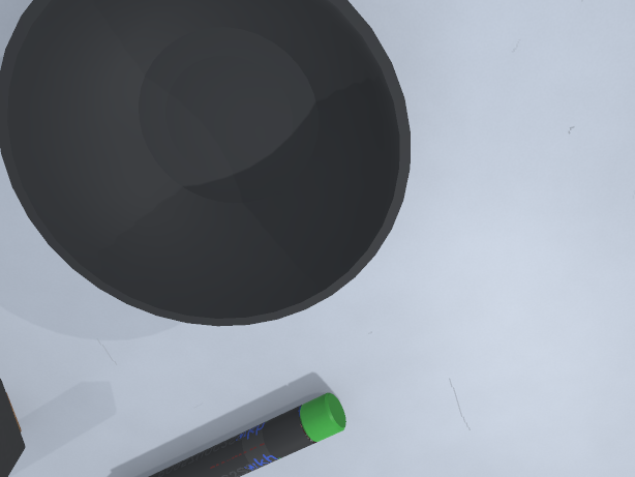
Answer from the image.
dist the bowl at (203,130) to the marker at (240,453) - 14.4cm
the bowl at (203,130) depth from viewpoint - 18.8cm
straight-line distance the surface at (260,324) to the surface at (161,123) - 9.1cm
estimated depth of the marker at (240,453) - 24.6cm
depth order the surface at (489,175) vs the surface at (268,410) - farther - the surface at (268,410)
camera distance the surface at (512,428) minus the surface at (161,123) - 7.0cm
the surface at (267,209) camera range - 19.8cm
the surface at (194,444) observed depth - 26.5cm
